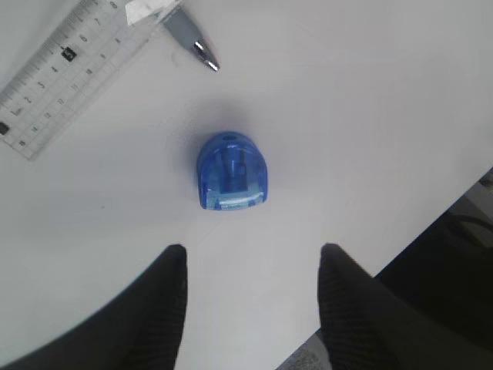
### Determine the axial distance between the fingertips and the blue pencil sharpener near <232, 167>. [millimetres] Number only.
75

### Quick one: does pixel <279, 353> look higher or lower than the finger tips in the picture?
lower

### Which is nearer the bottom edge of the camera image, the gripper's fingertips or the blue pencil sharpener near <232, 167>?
the gripper's fingertips

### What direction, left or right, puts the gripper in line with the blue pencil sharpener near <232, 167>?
left

